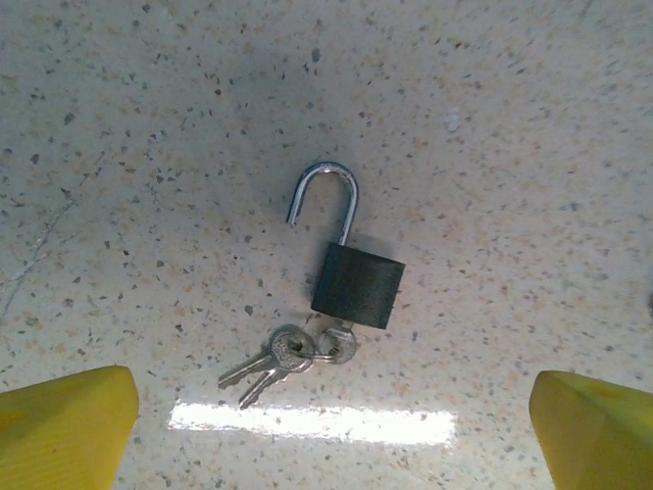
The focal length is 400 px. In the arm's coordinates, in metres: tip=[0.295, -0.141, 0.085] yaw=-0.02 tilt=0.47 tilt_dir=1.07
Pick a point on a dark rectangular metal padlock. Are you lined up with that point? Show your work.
Dark rectangular metal padlock: at (358, 285)
Where the gripper would land: (292, 316)
Offset right in the image ≈ 0.025 m
Offset up in the image ≈ 0.014 m
Image right, in the arm's axes = (cos(yaw), sin(yaw)) = (cos(-0.02), sin(-0.02)) = (1.000, -0.020)
Image up, in the arm's axes = (-sin(yaw), cos(yaw)) = (0.020, 1.000)
Move = offset right · image right + offset up · image up = 0.025 · (1.000, -0.020) + 0.014 · (0.020, 1.000) = (0.025, 0.013) m
New position = tip + move = (0.295, -0.141) + (0.025, 0.013) = (0.320, -0.128) m
Length of the move = √(0.025² + 0.013²) = 0.028 m
Lined up (within 0.02 m)? 0.028 ≥ 0.02, so no
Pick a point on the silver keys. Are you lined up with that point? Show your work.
Silver keys: at (279, 360)
Where the gripper would land: (292, 316)
Offset right in the image ≈ -0.006 m
Offset up in the image ≈ -0.018 m
Image right, in the arm's axes = (cos(yaw), sin(yaw)) = (cos(-0.02), sin(-0.02)) = (1.000, -0.020)
Image up, in the arm's axes = (-sin(yaw), cos(yaw)) = (0.020, 1.000)
Move = offset right · image right + offset up · image up = -0.006 · (1.000, -0.020) + (-0.018) · (0.020, 1.000) = (-0.006, -0.018) m
New position = tip + move = (0.295, -0.141) + (-0.006, -0.018) = (0.289, -0.159) m
Length of the move = √((-0.006)² + (-0.018)²) = 0.019 m
Lined up (within 0.02 m)? 0.019 < 0.02, so yes
